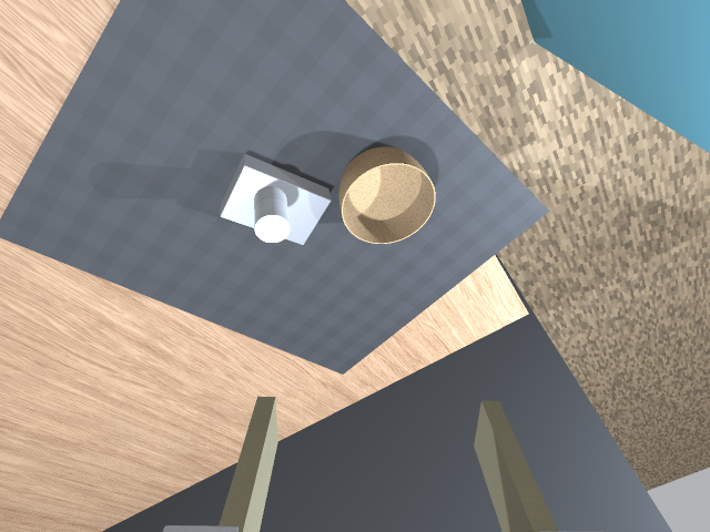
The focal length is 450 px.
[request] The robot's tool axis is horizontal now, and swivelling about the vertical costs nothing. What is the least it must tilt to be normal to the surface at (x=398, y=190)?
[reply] About 90 degrees
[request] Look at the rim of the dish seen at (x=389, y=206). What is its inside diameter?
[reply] About 9.3 centimeters
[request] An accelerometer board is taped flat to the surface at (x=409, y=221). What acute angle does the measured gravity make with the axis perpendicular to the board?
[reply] About 86 degrees
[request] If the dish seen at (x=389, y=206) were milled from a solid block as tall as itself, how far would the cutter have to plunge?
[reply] About 3.6 centimeters
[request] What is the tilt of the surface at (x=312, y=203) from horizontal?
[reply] About 0 degrees
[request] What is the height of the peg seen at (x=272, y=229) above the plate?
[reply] About 4.8 centimeters
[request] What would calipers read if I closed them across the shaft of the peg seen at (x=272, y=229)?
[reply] About 3.1 centimeters
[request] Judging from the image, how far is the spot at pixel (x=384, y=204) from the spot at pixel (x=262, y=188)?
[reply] About 13.5 centimeters
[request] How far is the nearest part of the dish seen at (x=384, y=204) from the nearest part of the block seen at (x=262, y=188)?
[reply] About 0.8 centimeters
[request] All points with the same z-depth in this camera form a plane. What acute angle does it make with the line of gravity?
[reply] About 47 degrees
